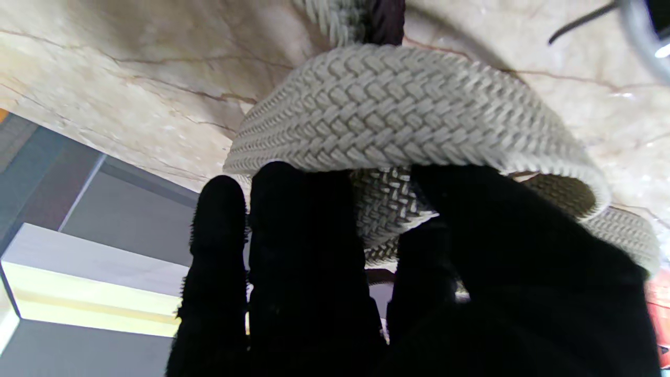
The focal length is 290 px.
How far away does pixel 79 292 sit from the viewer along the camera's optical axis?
0.815ft

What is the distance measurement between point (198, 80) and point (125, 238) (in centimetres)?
21.7

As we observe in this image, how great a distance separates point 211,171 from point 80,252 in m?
0.136

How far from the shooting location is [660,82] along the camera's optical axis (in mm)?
102

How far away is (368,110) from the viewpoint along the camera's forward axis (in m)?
0.075

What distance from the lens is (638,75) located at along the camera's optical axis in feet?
0.332

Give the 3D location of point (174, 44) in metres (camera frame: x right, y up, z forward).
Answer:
(-0.077, 0.069, 0.136)

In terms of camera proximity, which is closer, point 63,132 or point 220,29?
point 220,29

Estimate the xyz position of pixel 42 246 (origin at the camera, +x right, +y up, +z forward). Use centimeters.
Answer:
(-24.9, -4.9, 23.9)

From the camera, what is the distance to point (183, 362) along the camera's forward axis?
0.285 feet

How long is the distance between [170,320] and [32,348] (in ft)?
0.334

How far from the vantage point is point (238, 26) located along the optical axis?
0.119m

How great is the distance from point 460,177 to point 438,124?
15 mm

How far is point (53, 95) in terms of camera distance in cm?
20.4

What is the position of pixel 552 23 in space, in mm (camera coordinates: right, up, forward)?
(71, 54, 92)

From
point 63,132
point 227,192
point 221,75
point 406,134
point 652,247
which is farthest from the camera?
point 63,132

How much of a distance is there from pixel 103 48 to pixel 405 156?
171 mm

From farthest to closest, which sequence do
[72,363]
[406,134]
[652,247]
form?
[72,363]
[652,247]
[406,134]

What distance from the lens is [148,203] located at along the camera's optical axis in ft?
1.017

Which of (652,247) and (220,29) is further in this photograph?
(652,247)

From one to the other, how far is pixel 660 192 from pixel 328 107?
0.205 m

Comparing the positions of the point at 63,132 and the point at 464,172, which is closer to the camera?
the point at 464,172

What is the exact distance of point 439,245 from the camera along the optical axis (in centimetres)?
12.0
